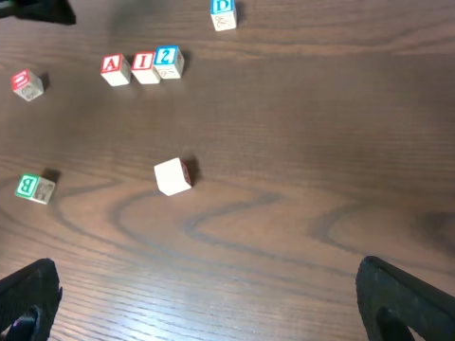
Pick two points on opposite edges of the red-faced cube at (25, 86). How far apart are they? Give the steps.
Physical size: about 4.0 cm
Edge pixels: (19, 96), (34, 75)
Size in pixels = sqrt((34 - 19)^2 + (96 - 75)^2) = 26 px
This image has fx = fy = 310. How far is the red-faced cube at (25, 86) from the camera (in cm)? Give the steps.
Distance = focal length * physical size / size in pixels = 310 * 4.0 / 26 = 47.7 cm
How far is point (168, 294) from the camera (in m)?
0.33
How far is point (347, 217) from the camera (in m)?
0.31
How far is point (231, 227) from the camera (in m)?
0.33
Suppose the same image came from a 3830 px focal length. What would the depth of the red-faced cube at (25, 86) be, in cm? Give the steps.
Distance = focal length * physical size / size in pixels = 3830 * 4.0 / 26 = 589.2 cm
